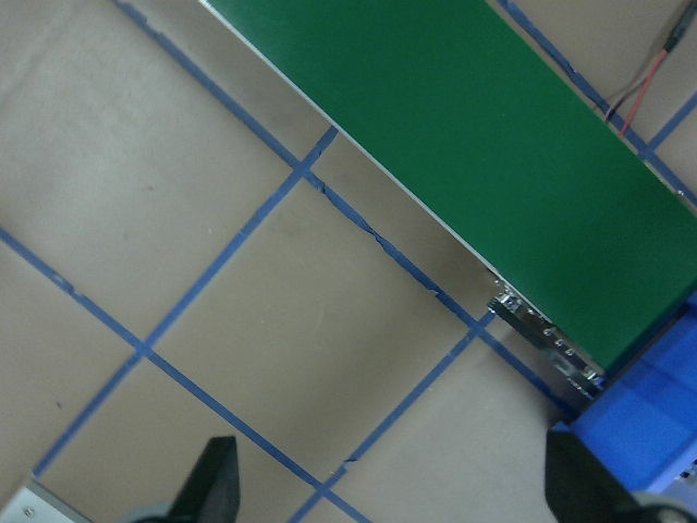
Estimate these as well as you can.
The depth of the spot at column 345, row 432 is 0.532m.
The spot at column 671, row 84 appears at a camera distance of 0.478m.
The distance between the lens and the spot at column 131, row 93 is 0.467m.
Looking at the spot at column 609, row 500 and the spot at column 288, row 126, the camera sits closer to the spot at column 609, row 500.
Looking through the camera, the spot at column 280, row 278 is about 0.501m away.
